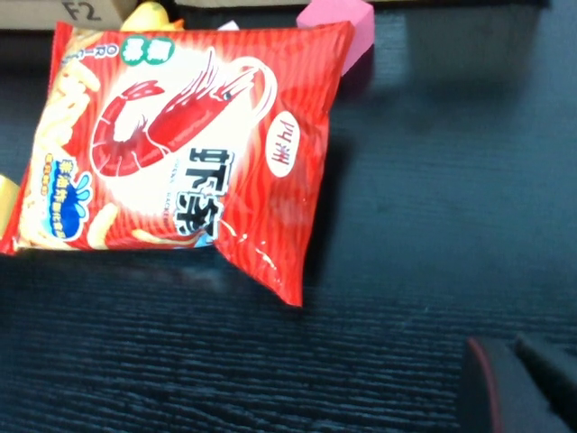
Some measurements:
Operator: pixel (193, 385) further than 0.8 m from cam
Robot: Nope.
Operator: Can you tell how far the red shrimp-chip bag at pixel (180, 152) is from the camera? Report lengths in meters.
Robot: About 0.295 m.
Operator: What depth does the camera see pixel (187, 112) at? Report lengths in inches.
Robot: About 11.8 in.
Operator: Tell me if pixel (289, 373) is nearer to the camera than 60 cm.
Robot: Yep.
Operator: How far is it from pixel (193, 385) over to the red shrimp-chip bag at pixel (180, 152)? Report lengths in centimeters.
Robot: About 13.3 cm.
